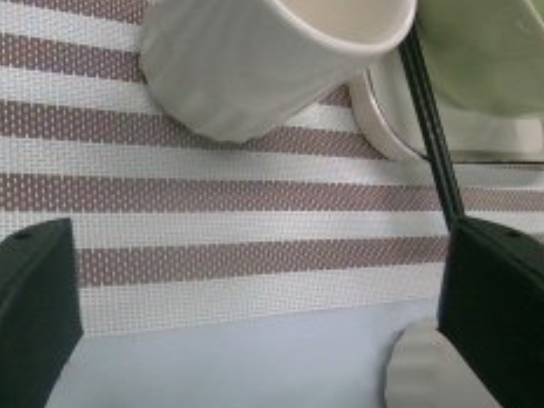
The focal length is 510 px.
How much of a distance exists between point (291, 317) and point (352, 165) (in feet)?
0.232

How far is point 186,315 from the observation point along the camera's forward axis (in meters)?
0.158

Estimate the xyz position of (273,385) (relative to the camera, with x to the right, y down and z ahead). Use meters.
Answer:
(0.000, 0.060, 0.168)

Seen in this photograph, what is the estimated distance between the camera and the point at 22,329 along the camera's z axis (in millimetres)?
69

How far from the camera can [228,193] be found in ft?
0.584

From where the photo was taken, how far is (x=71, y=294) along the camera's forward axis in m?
0.088

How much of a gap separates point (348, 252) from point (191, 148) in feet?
0.241

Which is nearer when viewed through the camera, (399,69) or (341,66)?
(341,66)

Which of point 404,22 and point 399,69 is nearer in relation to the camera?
point 404,22

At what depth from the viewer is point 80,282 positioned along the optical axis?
5.59 inches

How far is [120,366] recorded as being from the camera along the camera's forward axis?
142mm

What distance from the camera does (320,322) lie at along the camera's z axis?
0.185 metres

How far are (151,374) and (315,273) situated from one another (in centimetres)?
7.1

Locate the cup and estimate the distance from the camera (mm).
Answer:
(266,15), 119 mm

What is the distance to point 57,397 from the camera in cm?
13.1

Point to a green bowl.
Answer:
(538, 15)

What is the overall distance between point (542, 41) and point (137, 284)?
0.521 feet

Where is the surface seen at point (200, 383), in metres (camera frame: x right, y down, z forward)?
(-0.022, 0.056, 0.155)

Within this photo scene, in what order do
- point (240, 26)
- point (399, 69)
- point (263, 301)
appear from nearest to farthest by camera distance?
point (240, 26) → point (263, 301) → point (399, 69)
